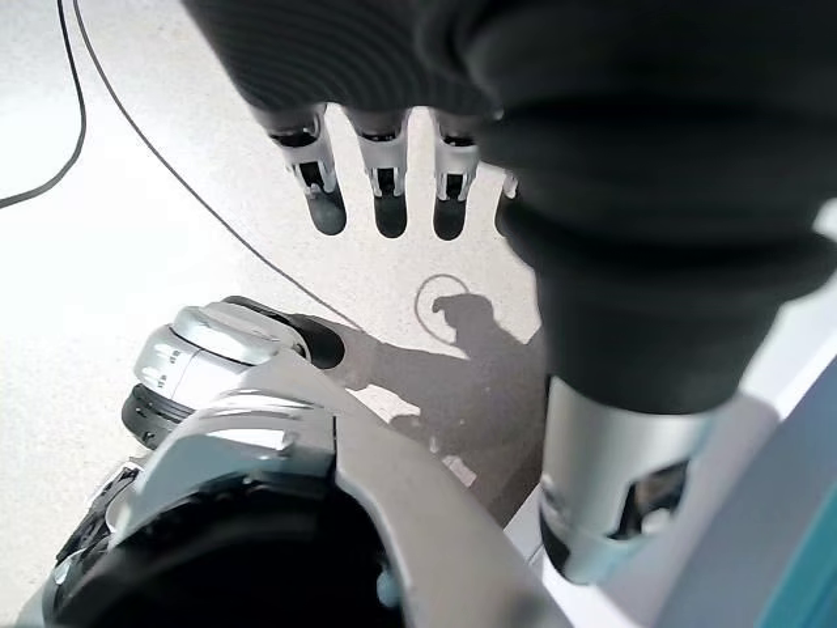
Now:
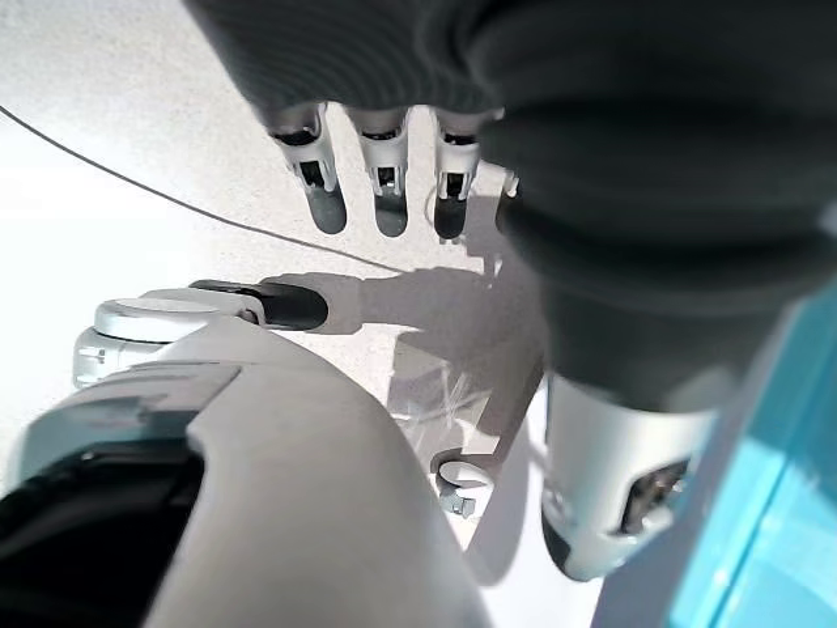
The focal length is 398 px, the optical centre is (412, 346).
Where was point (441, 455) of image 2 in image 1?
hidden
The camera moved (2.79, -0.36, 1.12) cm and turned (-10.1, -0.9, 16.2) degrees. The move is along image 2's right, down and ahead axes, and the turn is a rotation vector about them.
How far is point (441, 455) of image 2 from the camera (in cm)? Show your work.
Match in image 1: hidden, so can't triangulate
Depth ≈ 72.4 cm
